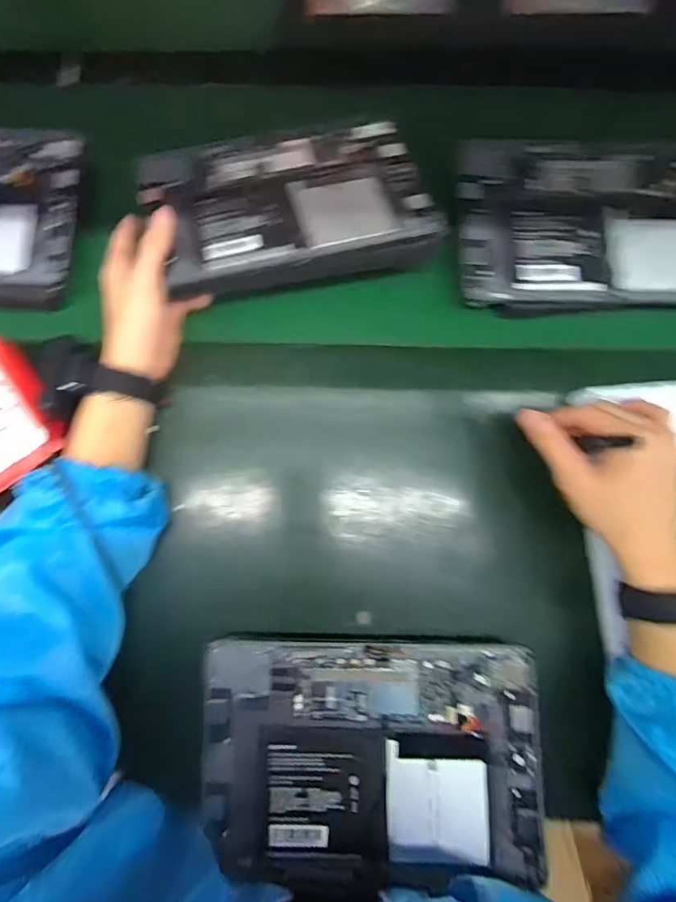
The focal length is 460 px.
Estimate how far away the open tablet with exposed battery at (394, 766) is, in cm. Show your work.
Endpoints: (202, 766), (542, 766)
Actual span ≈ 26.3 cm
Apparent span = 542 - 202 = 340 px
Depth = focal length × actual span / apparent span = 460 × 26.3 / 340 = 35.6 cm
